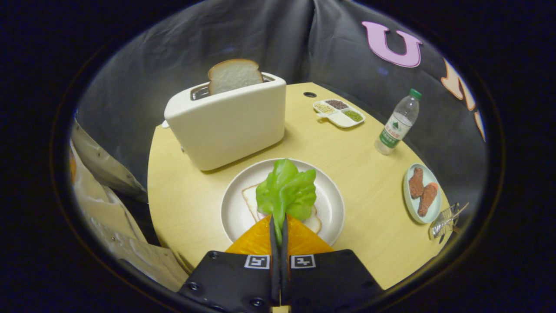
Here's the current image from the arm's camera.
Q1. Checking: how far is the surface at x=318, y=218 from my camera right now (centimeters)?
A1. 21.4 cm

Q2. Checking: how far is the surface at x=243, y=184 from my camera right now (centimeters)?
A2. 25.0 cm

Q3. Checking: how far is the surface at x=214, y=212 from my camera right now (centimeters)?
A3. 23.2 cm

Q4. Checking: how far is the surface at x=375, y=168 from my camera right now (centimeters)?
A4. 30.6 cm

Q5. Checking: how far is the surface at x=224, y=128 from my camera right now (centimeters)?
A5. 21.3 cm

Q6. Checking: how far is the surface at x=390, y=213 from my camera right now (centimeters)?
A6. 23.1 cm

